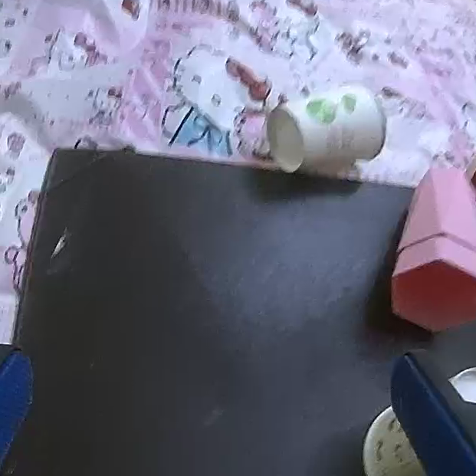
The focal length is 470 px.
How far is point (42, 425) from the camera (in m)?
0.22
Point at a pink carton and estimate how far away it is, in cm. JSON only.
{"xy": [438, 286], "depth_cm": 27.4}
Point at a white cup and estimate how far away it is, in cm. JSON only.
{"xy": [328, 130], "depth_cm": 34.7}
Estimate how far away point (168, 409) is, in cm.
24.2
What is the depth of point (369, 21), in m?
0.56
